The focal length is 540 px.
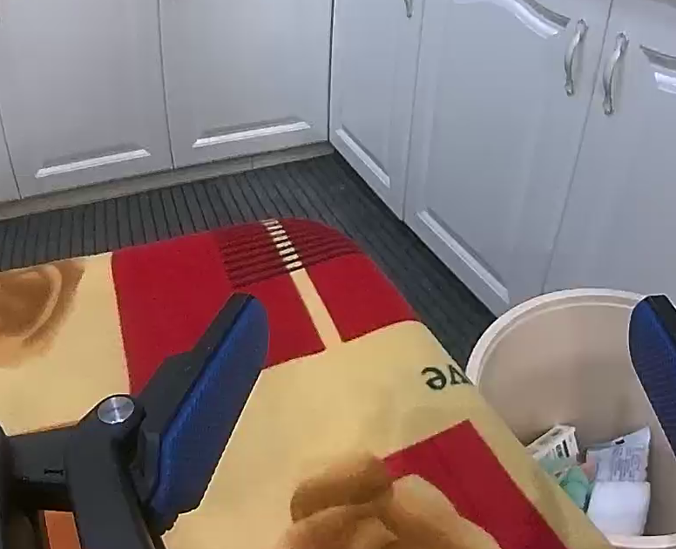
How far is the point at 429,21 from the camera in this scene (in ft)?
2.999

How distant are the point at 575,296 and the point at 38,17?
1.252m

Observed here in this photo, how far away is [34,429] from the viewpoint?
0.885 ft

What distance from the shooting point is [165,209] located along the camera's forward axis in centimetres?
136.7

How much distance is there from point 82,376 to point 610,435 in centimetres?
52.3

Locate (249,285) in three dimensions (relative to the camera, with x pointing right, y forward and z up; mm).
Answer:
(-62, 374, -9)

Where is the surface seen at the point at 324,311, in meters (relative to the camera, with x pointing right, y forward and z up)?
(-0.009, 0.355, -0.024)

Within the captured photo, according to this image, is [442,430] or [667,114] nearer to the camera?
[442,430]

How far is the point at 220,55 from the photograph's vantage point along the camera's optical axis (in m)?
1.276

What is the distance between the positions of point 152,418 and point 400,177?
1.145m

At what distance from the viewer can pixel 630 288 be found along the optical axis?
0.655 m

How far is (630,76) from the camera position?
0.548m

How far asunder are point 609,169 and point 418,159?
1.680 feet

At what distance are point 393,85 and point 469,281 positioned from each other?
18.00 inches

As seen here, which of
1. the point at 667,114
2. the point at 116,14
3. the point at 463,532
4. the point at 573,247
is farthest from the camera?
the point at 116,14

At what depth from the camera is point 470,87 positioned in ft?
2.810

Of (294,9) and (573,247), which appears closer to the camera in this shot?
(573,247)

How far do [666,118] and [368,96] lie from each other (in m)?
0.820

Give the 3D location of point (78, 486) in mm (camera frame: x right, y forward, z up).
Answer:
(-40, 69, -33)

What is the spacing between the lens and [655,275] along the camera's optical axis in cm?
60.6

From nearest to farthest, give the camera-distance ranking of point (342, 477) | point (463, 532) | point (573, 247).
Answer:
point (463, 532) < point (342, 477) < point (573, 247)

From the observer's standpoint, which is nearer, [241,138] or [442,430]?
[442,430]

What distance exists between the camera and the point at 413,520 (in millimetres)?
241
